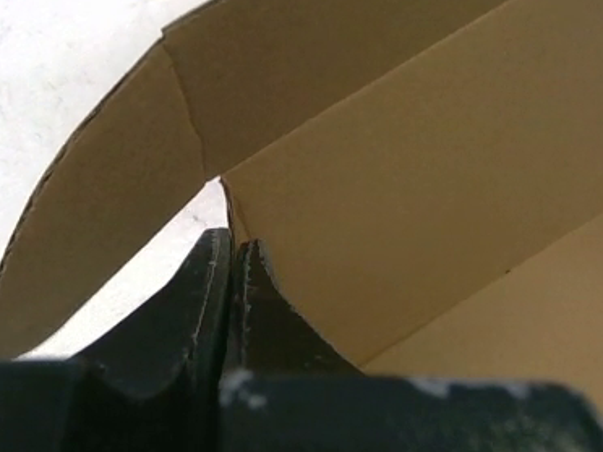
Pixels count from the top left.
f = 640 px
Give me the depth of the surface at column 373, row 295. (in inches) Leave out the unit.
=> 11.2
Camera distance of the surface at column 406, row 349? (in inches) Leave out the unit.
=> 14.2
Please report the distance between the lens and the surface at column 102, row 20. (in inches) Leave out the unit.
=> 14.7
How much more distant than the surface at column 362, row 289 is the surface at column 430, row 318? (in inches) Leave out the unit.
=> 3.5
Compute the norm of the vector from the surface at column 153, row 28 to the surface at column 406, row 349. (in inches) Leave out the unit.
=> 9.4
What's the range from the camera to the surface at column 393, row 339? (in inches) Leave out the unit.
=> 13.9
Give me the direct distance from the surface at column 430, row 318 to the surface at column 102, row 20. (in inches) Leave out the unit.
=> 10.2
